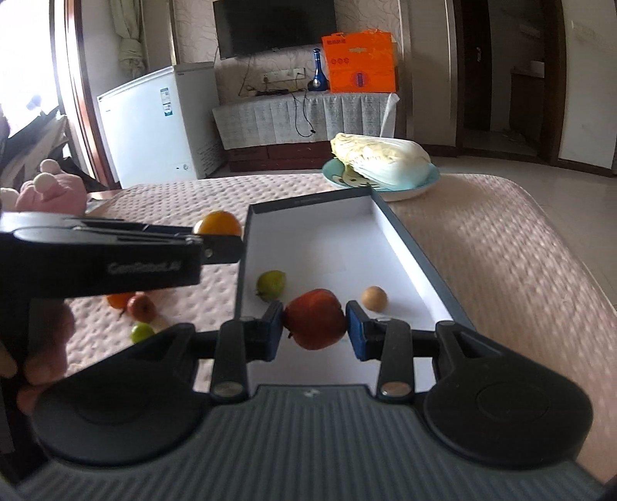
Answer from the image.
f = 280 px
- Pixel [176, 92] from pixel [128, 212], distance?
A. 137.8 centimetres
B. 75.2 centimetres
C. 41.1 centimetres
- A
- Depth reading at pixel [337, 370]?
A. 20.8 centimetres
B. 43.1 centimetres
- A
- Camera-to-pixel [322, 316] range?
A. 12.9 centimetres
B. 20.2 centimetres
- A
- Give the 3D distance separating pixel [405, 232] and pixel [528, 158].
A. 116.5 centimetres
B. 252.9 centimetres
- B
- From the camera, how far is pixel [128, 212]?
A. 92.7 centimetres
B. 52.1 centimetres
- B
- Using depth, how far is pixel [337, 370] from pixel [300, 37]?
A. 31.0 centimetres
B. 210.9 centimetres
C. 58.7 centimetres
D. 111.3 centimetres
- B
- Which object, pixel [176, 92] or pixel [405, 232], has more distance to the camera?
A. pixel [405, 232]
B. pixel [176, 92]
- B
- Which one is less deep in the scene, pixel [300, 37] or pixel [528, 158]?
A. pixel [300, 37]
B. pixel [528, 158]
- A
